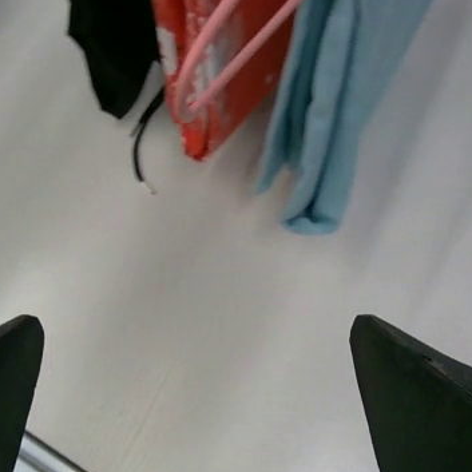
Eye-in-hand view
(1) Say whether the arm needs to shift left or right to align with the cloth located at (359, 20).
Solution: right
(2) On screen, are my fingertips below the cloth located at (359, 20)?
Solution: yes
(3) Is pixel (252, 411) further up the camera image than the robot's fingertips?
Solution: no
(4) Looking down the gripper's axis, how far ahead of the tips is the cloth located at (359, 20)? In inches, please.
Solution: approx. 7.4 inches
